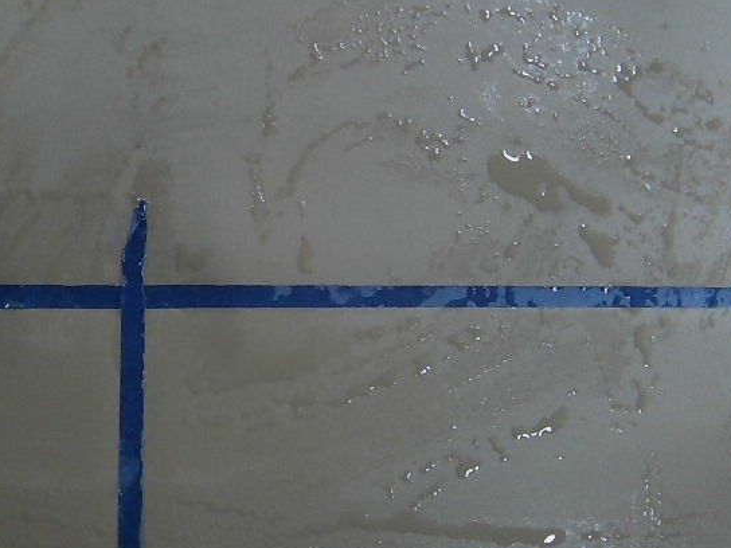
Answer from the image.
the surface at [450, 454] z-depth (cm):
28.4
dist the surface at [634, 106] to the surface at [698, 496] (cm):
19.0
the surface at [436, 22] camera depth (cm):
29.3
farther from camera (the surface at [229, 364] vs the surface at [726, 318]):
surface at [726, 318]
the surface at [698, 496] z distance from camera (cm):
30.4
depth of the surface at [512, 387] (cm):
29.0
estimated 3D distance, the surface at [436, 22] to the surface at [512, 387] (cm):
17.3
